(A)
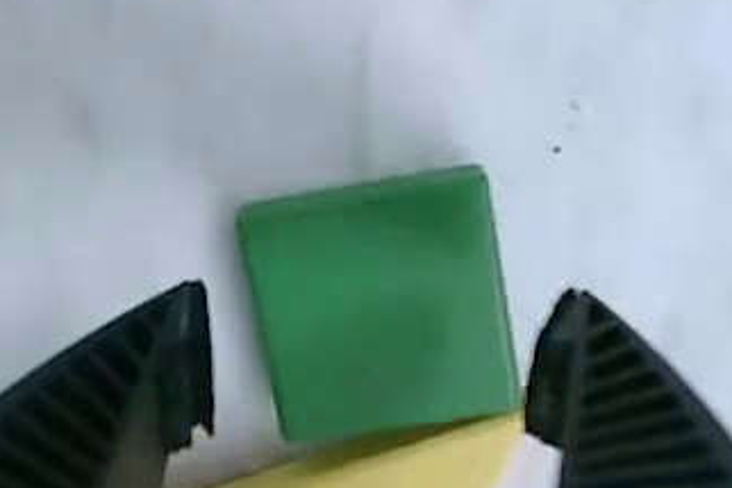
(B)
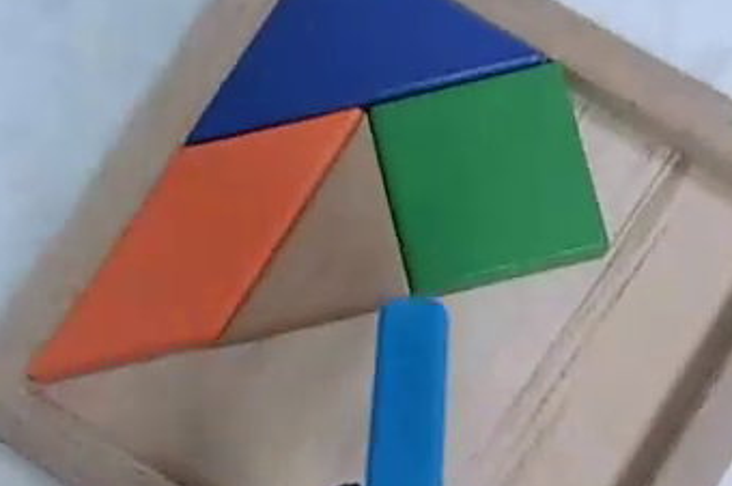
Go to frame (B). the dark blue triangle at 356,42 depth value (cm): 18.4
